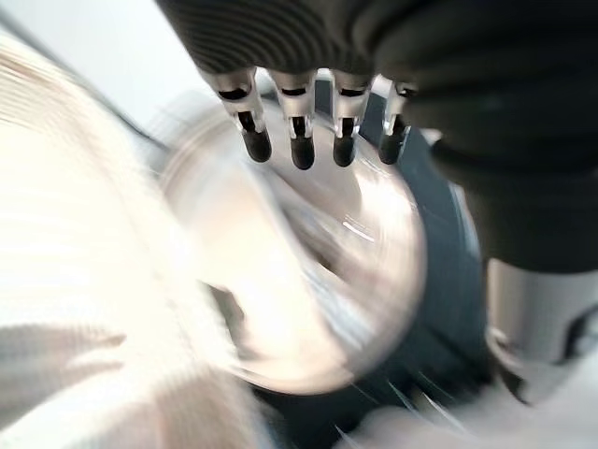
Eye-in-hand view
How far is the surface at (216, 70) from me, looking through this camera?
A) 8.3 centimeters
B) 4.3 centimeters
A
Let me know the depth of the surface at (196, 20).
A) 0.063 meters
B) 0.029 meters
A
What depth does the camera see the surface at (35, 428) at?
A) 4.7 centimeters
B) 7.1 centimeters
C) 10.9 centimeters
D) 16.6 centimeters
D
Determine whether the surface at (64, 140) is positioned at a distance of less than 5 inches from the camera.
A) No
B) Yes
A
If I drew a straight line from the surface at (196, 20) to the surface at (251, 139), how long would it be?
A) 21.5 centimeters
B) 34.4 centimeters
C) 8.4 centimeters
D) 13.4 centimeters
C
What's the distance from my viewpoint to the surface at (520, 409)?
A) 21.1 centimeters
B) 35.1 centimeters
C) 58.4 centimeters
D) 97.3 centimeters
A
